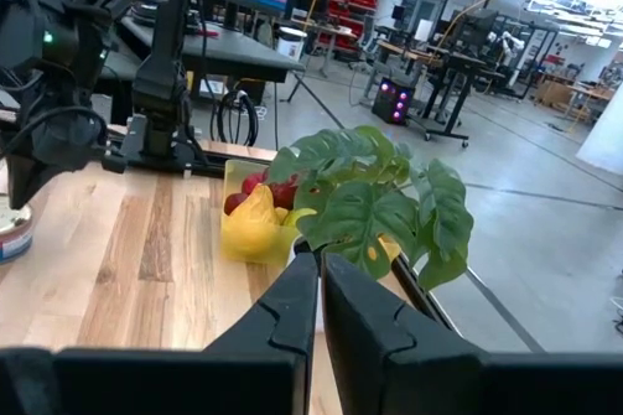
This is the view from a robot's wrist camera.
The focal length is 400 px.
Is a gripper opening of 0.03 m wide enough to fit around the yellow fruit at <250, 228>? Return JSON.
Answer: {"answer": false}
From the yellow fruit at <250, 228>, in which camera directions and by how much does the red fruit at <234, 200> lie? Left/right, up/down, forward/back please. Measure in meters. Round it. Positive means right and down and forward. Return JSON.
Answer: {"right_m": -0.03, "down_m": -0.04, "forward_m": 0.05}
